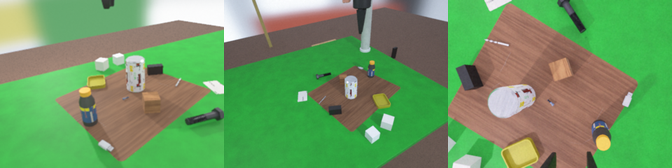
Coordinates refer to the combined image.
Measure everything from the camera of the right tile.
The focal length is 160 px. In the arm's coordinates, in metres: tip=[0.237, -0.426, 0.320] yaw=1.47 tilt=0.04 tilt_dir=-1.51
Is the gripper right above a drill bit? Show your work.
Drill bit: at (497, 42)
Where the gripper would land: (581, 102)
Offset right in the image ~ -0.231 m
Offset up in the image ~ 0.172 m
Image right, in the arm's axes = (cos(yaw), sin(yaw)) = (cos(1.47), sin(1.47)) = (0.101, 0.995)
Image up, in the arm's axes = (-sin(yaw), cos(yaw)) = (-0.995, 0.101)
Move = offset right * image right + offset up * image up = -0.231 * (0.101, 0.995) + 0.172 * (-0.995, 0.101) = (-0.194, -0.212) m
New position = tip + move = (0.237, -0.426) + (-0.194, -0.212) = (0.043, -0.638) m
Length of the move = sqrt((-0.194)**2 + (-0.212)**2) = 0.287 m
Lined up (within 0.02 m)? 0.287 >= 0.02, so no
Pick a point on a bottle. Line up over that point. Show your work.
Bottle: at (601, 134)
Where the gripper would land: (581, 102)
Offset right in the image ~ 0.045 m
Offset up in the image ~ -0.058 m
Image right, in the arm's axes = (cos(yaw), sin(yaw)) = (cos(1.47), sin(1.47)) = (0.101, 0.995)
Image up, in the arm's axes = (-sin(yaw), cos(yaw)) = (-0.995, 0.101)
Move = offset right * image right + offset up * image up = 0.045 * (0.101, 0.995) + (-0.058) * (-0.995, 0.101) = (0.062, 0.039) m
New position = tip + move = (0.237, -0.426) + (0.062, 0.039) = (0.299, -0.387) m
Length of the move = sqrt(0.062**2 + 0.039**2) = 0.073 m
Already lined up (within 0.02 m)? 0.073 >= 0.02, so no
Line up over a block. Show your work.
Block: at (561, 69)
Where the gripper would land: (581, 102)
Offset right in the image ~ -0.049 m
Offset up in the image ~ 0.091 m
Image right, in the arm's axes = (cos(yaw), sin(yaw)) = (cos(1.47), sin(1.47)) = (0.101, 0.995)
Image up, in the arm's axes = (-sin(yaw), cos(yaw)) = (-0.995, 0.101)
Move = offset right * image right + offset up * image up = -0.049 * (0.101, 0.995) + 0.091 * (-0.995, 0.101) = (-0.095, -0.040) m
New position = tip + move = (0.237, -0.426) + (-0.095, -0.040) = (0.142, -0.466) m
Length of the move = sqrt((-0.095)**2 + (-0.040)**2) = 0.103 m
Already lined up (within 0.02 m)? 0.103 >= 0.02, so no
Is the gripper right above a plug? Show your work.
Plug: at (627, 99)
Where the gripper would land: (581, 102)
Offset right in the image ~ 0.126 m
Offset up in the image ~ 0.007 m
Image right, in the arm's axes = (cos(yaw), sin(yaw)) = (cos(1.47), sin(1.47)) = (0.101, 0.995)
Image up, in the arm's axes = (-sin(yaw), cos(yaw)) = (-0.995, 0.101)
Move = offset right * image right + offset up * image up = 0.126 * (0.101, 0.995) + 0.007 * (-0.995, 0.101) = (0.006, 0.126) m
New position = tip + move = (0.237, -0.426) + (0.006, 0.126) = (0.243, -0.300) m
Length of the move = sqrt(0.006**2 + 0.126**2) = 0.126 m
Lined up (within 0.02 m)? 0.126 >= 0.02, so no
